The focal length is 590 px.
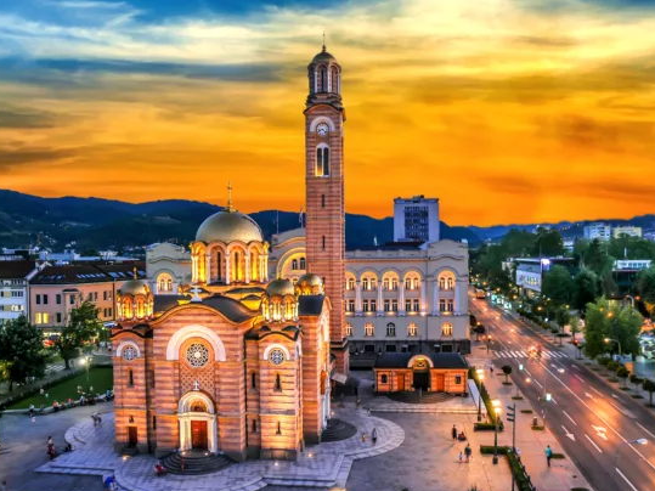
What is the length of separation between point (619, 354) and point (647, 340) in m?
17.0

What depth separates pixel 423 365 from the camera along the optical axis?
57.3 m

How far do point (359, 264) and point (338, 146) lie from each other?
64.0 ft

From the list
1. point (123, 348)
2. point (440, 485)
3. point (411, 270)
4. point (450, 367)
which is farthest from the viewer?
point (411, 270)

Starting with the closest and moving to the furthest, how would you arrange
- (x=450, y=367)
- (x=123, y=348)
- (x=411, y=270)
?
(x=123, y=348), (x=450, y=367), (x=411, y=270)

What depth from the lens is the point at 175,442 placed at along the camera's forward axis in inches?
1613

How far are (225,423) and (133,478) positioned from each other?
6.46 metres

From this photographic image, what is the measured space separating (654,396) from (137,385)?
150ft

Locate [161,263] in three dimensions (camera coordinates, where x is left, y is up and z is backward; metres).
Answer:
(21.84, -2.33, -78.92)

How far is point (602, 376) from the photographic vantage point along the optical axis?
6333 centimetres

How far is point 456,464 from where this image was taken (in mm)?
38975

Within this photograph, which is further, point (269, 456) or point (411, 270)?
point (411, 270)

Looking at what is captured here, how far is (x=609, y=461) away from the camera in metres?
38.7

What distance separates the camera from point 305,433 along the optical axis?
43.9 meters

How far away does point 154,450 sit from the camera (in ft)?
137

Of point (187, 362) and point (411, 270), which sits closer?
point (187, 362)

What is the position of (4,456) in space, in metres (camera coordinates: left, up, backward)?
(22.92, -14.98, -42.93)

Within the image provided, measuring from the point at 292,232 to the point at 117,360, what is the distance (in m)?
34.2

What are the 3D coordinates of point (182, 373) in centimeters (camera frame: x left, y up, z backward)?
(988, -879, -4097)

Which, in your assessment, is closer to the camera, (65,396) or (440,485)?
(440,485)

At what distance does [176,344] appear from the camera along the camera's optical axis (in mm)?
40500

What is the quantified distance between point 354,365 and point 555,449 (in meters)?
30.8

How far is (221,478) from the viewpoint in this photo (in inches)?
1477
